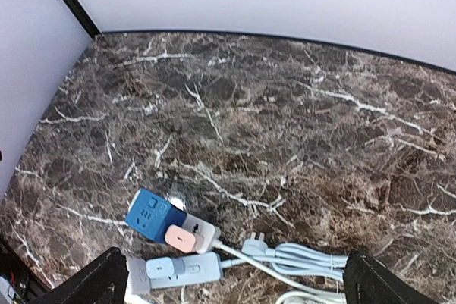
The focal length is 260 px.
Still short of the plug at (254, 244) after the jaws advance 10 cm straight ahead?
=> yes
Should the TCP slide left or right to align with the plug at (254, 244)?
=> right
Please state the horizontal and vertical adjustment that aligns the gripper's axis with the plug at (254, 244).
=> right 2.6 cm, down 20.4 cm
